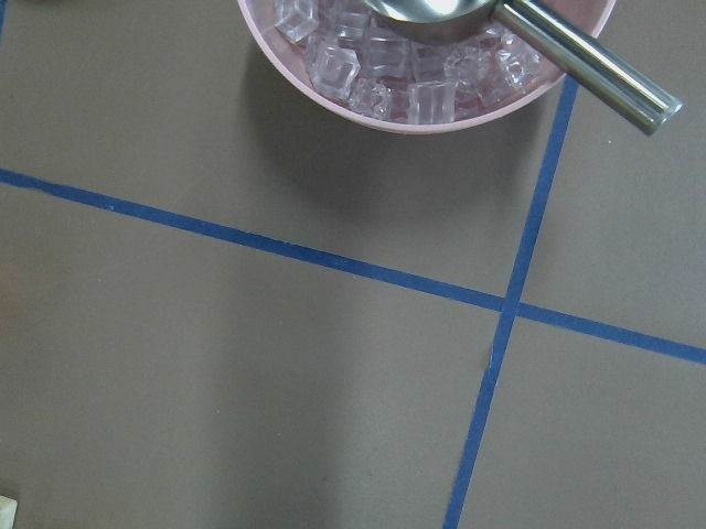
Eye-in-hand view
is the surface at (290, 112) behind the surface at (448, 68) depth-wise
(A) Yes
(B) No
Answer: A
